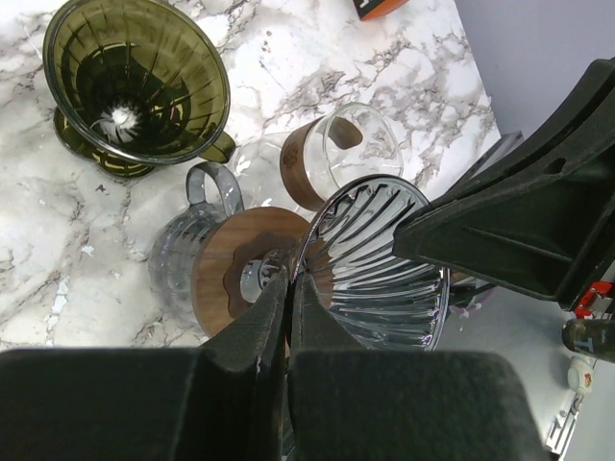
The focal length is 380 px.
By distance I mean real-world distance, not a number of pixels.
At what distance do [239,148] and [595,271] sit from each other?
0.939 ft

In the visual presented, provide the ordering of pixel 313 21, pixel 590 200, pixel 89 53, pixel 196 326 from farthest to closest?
pixel 313 21, pixel 196 326, pixel 89 53, pixel 590 200

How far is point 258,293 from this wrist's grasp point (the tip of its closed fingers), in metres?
0.10

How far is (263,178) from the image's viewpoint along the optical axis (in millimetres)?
367

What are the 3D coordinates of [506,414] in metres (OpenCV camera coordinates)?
(0.016, 0.014, 0.030)

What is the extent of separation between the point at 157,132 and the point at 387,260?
0.20 meters

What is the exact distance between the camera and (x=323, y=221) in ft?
0.54

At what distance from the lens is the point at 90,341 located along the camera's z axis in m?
0.27

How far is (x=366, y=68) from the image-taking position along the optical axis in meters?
0.46

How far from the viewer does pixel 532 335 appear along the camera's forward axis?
26.67 inches

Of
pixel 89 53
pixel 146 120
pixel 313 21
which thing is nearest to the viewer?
pixel 89 53

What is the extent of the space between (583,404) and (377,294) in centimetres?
88.6

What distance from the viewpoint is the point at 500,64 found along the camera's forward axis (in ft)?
2.06

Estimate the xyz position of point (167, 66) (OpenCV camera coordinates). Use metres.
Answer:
(-0.103, -0.121, 0.269)

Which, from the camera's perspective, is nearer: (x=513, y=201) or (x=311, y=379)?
(x=311, y=379)

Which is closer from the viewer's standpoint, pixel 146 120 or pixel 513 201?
pixel 513 201

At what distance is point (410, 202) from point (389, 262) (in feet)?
0.12

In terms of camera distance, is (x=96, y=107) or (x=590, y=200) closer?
(x=590, y=200)

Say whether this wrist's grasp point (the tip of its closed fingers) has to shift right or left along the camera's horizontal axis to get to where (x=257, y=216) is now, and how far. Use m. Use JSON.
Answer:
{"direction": "left", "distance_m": 0.027}

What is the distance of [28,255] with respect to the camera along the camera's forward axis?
0.25 metres

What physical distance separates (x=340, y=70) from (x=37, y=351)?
452 millimetres

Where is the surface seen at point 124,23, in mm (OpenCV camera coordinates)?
(-118, -134, 236)

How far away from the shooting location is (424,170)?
0.52m

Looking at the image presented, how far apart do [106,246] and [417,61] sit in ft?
1.50

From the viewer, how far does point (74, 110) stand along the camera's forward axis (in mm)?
208

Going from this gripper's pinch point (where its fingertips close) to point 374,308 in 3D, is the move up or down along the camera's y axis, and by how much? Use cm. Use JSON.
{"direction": "down", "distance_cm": 2.2}

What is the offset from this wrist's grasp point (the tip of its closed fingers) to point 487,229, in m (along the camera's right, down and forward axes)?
(0.092, -0.022, 0.031)
